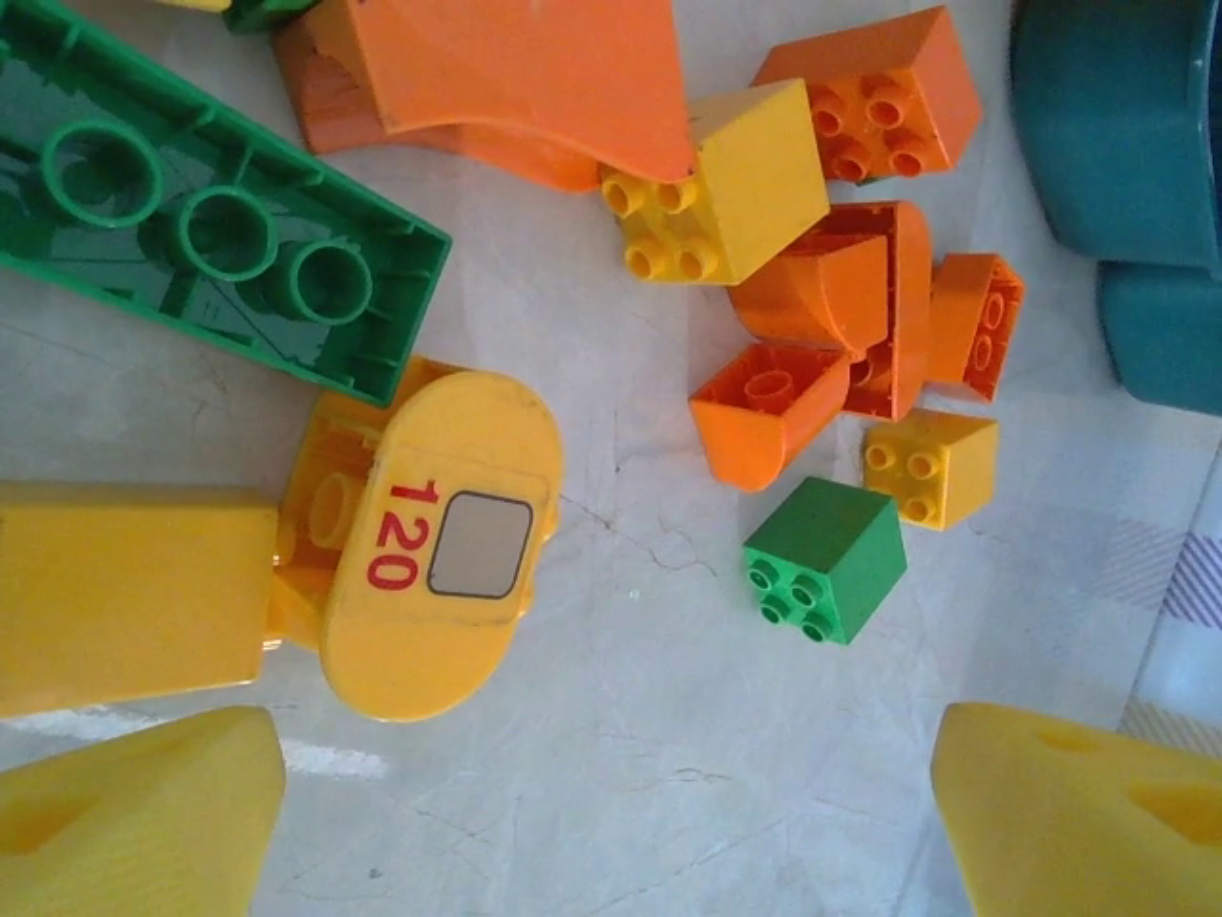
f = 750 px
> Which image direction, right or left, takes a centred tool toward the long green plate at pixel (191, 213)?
left
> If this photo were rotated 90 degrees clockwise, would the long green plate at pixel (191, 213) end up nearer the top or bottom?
top
